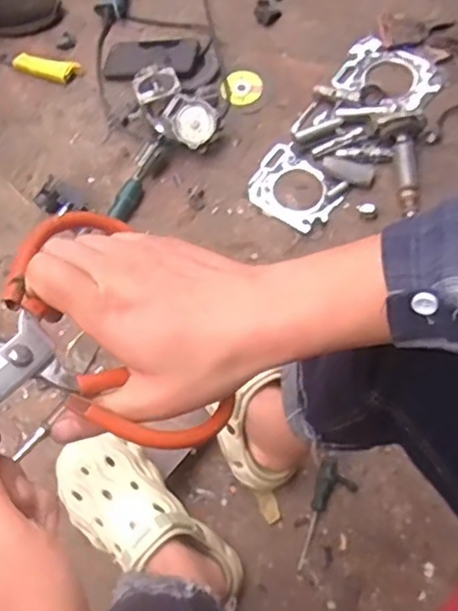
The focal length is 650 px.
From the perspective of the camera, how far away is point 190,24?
1.032 meters

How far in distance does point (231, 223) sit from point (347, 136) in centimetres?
20.1

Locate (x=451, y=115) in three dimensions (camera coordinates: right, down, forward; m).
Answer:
(0.309, -0.262, 0.961)

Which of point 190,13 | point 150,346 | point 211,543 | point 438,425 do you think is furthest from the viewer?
point 190,13

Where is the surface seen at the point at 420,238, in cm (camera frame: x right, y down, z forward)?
(9.0, -3.1, 32.0)

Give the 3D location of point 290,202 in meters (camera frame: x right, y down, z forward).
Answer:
(0.086, -0.144, 0.947)

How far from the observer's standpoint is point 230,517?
80.1 cm

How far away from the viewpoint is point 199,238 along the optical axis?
925 millimetres

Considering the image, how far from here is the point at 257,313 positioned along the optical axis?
0.326 m

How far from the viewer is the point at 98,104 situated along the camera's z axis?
1.018m

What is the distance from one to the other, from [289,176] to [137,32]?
340mm

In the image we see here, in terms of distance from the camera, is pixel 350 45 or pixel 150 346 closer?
pixel 150 346

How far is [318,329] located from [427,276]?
5.5cm

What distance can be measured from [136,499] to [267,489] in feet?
0.569

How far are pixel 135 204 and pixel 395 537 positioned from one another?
569 millimetres

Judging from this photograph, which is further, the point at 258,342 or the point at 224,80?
the point at 224,80

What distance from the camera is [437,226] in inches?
12.54

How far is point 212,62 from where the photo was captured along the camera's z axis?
3.314 ft

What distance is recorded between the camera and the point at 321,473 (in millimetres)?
813

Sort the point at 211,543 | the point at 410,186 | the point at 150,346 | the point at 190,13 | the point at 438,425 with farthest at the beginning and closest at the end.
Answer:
the point at 190,13 > the point at 410,186 > the point at 211,543 > the point at 438,425 > the point at 150,346

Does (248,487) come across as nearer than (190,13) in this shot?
Yes

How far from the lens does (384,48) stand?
99.7cm

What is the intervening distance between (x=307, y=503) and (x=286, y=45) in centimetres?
67.8
